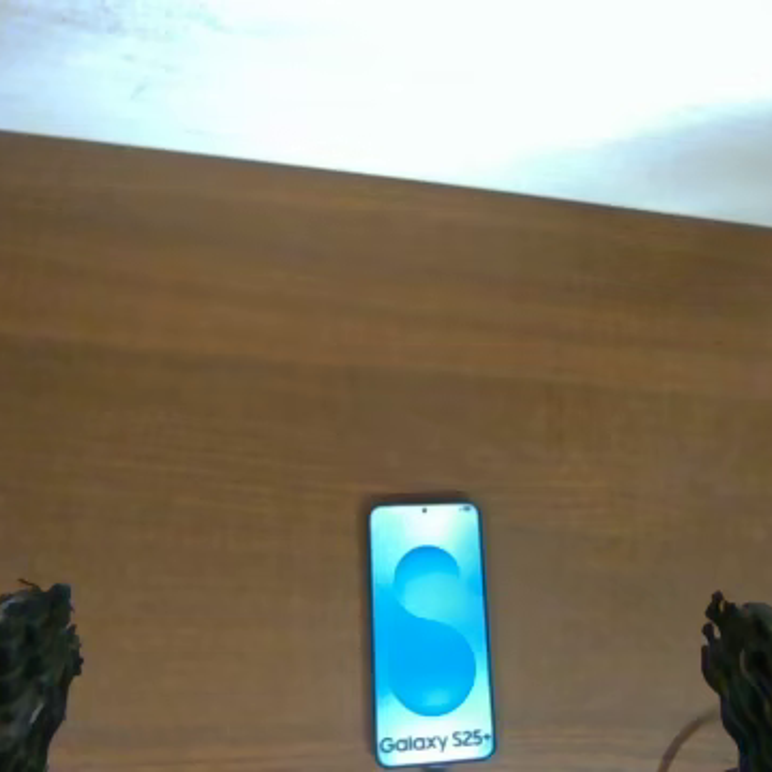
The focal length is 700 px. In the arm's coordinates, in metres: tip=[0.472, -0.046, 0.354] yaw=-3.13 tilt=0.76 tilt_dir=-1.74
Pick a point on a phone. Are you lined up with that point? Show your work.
Phone: at (432, 635)
Spot straight below the gripper: (307, 602)
Error right in the picture ≈ 0.079 m
Error up in the picture ≈ -0.019 m
Picture right, in the arm's axes = (cos(yaw), sin(yaw)) = (cos(-3.13), sin(-3.13)) = (-1.000, -0.012)
Picture up, in the arm's axes = (-sin(yaw), cos(yaw)) = (0.012, -1.000)
Move = error right × picture right + error up × picture up = 0.079 × (-1.000, -0.012) + (-0.019) × (0.012, -1.000) = (-0.079, 0.018) m
Goal = tip + move = (0.472, -0.046) + (-0.079, 0.018) = (0.393, -0.028) m
Distance to move = √((-0.079)² + 0.018²) = 0.081 m
Lined up (within 0.02 m)? 0.081 ≥ 0.02, so no
